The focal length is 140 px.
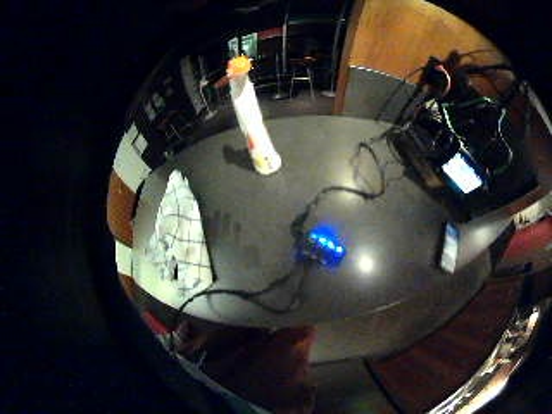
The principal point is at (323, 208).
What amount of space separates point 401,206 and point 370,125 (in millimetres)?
312

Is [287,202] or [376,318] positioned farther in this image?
[376,318]

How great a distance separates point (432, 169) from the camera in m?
0.328

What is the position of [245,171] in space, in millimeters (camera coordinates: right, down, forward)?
(-218, -104, 349)

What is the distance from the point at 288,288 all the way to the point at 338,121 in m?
0.515

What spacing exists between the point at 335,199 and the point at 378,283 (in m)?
0.219

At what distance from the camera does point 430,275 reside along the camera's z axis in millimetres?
271

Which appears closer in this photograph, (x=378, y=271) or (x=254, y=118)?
(x=254, y=118)

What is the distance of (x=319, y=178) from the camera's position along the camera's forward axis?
342 millimetres

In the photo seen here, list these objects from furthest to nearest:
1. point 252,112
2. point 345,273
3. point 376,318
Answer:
point 376,318 > point 345,273 > point 252,112

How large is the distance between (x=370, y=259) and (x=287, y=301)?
0.199 meters

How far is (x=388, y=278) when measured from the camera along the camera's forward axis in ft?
0.890

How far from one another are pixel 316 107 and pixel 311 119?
1.838 metres

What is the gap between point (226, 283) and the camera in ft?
0.812

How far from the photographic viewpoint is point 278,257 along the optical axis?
27.2 centimetres

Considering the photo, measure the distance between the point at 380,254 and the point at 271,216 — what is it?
0.853 ft

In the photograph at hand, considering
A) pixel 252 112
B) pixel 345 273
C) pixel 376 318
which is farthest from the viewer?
pixel 376 318

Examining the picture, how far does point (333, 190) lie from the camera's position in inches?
13.35

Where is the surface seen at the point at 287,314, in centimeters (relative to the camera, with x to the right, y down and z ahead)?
(-7.7, 22.3, 23.6)

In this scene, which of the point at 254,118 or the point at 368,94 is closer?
the point at 254,118

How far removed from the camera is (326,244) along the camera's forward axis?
0.847 ft

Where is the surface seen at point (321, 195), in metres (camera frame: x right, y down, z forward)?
(-0.005, -0.030, 0.332)

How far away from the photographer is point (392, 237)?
307 mm
